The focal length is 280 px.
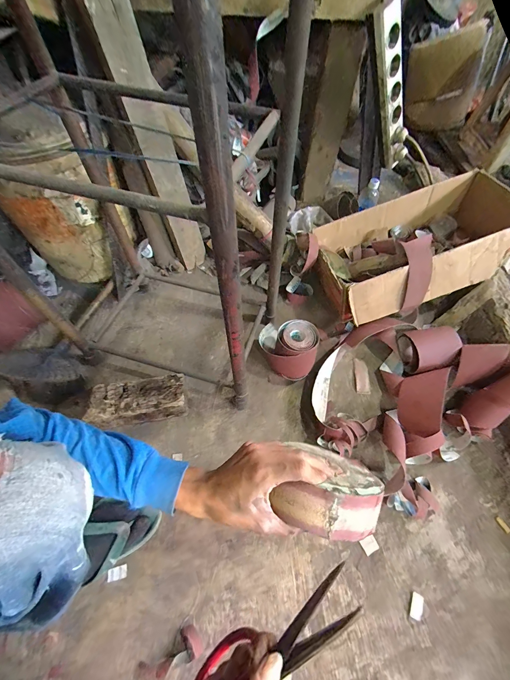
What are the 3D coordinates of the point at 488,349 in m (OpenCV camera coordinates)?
(0.542, 0.024, 0.634)

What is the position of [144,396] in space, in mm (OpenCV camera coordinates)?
(-222, 117, 577)

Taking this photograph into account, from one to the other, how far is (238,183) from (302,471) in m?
0.732

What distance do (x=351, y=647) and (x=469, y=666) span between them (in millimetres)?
183

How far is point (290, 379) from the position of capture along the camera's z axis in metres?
0.678

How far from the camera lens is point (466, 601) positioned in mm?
453

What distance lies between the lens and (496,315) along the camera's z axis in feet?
2.286

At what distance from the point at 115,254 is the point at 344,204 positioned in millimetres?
721

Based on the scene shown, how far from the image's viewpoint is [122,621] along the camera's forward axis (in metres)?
0.447

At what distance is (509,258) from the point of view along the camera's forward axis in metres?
0.806

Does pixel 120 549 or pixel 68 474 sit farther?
pixel 120 549

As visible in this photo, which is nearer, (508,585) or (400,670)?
(400,670)

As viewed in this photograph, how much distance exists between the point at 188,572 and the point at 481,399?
0.681 metres

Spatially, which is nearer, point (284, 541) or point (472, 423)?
point (284, 541)

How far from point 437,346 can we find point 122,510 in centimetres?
74.9

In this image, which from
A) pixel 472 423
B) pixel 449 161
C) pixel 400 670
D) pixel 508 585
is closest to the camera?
pixel 400 670

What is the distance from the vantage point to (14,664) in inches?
16.48

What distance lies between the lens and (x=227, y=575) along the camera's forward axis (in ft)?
1.575

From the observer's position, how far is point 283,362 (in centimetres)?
68.4

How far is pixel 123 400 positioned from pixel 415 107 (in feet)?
5.708

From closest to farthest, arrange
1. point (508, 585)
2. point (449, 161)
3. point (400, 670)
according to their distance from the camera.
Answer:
point (400, 670) < point (508, 585) < point (449, 161)

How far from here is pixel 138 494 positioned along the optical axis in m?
0.299

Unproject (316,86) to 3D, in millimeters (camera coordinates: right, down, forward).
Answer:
(172, -700, 792)
